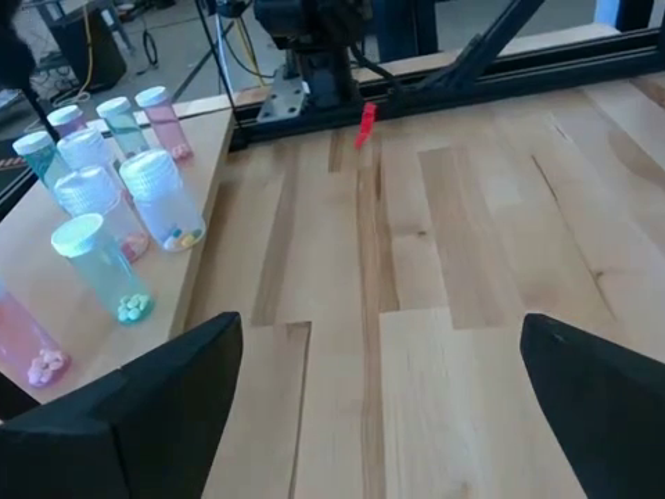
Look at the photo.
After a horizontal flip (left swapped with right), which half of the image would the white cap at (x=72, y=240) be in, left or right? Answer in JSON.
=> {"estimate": "right"}
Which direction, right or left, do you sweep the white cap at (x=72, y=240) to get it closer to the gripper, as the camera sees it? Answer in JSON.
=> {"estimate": "right"}
